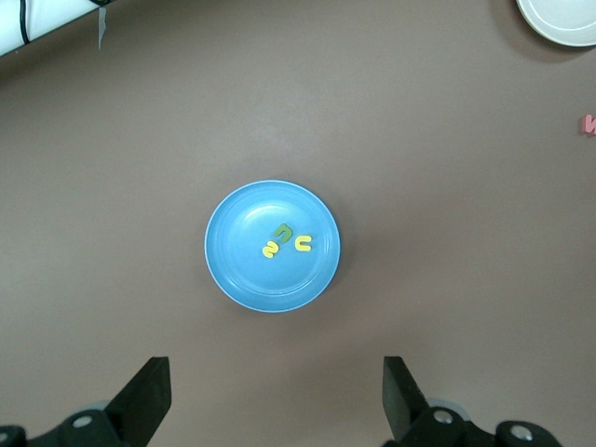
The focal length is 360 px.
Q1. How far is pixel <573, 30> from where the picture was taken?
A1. Approximately 49.3 centimetres.

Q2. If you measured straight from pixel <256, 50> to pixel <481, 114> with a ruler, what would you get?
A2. roughly 33.7 centimetres

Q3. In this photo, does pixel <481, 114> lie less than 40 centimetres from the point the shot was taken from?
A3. no

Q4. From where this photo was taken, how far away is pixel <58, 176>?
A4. It's roughly 53.0 centimetres from the lens.

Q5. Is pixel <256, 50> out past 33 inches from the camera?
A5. no

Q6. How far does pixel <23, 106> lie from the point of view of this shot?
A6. Close to 51.6 centimetres.

